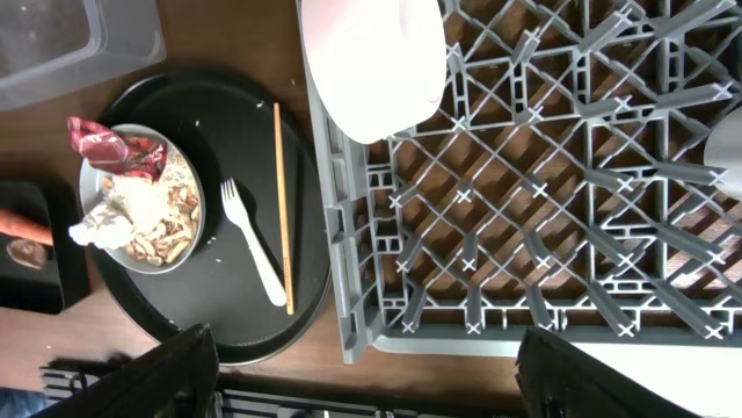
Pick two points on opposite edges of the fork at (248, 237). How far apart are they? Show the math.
Physical size ≈ 16.1 cm
Edges: (223, 183), (280, 306)
Size in the image = √((280 − 223)² + (306 − 183)²) = 136 px
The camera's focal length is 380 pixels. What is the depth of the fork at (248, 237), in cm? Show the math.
Depth = focal length × physical size ÷ size in the image = 380 × 16.1 ÷ 136 = 45.0 cm
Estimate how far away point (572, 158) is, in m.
0.326
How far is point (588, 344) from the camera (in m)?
0.340
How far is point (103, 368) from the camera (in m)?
0.570
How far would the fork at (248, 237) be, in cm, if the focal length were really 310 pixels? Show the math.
Depth = focal length × physical size ÷ size in the image = 310 × 16.1 ÷ 136 = 36.7 cm
